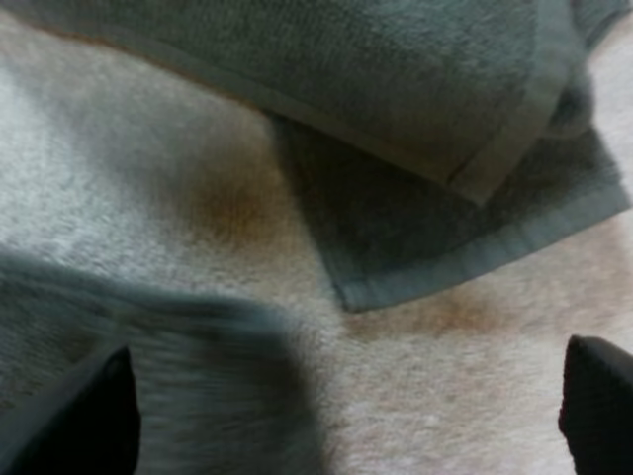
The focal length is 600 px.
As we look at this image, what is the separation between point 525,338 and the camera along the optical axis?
27.4 cm

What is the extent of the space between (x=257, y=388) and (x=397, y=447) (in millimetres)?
62

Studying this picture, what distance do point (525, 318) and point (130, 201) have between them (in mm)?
181

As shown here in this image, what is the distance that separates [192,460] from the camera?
0.22 metres

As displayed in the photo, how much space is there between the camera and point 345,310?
0.25 m

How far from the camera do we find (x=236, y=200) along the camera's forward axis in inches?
10.07

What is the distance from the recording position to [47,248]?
23.0 cm

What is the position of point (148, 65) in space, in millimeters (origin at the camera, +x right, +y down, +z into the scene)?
(-75, -78, 262)

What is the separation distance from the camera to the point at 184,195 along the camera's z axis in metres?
0.25

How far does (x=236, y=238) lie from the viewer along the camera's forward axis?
251 mm

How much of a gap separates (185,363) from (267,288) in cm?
4.5

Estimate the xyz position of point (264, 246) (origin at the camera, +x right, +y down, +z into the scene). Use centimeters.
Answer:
(-2.5, 0.0, 25.3)

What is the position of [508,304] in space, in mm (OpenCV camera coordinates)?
(85, 26, 277)

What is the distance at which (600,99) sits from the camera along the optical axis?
32.7cm

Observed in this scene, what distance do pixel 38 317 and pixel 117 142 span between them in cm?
7.7

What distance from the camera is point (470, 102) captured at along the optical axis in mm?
238

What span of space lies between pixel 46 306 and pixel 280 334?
0.285 feet

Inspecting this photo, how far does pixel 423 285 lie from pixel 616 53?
7.56 inches
